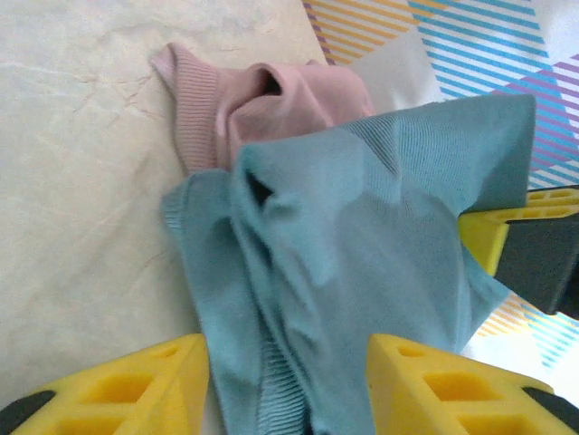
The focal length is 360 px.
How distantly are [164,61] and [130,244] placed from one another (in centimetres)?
8.8

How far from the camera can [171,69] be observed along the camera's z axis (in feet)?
0.529

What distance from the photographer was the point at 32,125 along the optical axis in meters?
0.107

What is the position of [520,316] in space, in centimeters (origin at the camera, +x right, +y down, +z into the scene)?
(26.5, 11.0, 39.4)

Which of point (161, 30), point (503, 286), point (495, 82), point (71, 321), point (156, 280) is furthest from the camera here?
point (495, 82)

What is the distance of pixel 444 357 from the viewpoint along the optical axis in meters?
0.075

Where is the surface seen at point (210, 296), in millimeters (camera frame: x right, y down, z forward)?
(-27, 28, 130)

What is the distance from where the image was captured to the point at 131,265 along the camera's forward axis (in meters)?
0.120

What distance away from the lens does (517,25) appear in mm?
311

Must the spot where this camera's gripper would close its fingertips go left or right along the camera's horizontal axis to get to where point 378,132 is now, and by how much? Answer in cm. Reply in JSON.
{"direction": "right", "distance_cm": 4.1}

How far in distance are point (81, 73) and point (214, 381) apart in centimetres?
11.9

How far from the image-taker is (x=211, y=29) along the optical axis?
0.195 m

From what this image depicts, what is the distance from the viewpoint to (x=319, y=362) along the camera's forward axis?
0.129 metres

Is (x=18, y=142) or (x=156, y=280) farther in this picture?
(x=156, y=280)

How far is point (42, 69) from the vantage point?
4.51 inches

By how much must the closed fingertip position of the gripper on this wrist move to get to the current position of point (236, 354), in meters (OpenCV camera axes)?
(-0.018, 0.014, 0.035)

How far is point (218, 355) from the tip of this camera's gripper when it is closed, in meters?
0.043

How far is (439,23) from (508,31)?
0.060m

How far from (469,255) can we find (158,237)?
0.177 metres

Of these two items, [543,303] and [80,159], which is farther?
[543,303]

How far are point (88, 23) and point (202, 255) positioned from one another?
0.098m

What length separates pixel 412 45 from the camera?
1.158 ft

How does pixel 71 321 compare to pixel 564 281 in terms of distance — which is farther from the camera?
pixel 564 281

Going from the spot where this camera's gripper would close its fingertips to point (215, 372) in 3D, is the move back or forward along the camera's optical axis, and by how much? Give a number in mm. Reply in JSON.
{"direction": "forward", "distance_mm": 33}

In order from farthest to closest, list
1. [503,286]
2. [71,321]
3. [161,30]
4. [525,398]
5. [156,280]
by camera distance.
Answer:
[503,286]
[161,30]
[156,280]
[71,321]
[525,398]

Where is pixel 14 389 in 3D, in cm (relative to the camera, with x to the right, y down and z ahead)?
(-6.6, 4.2, 8.7)
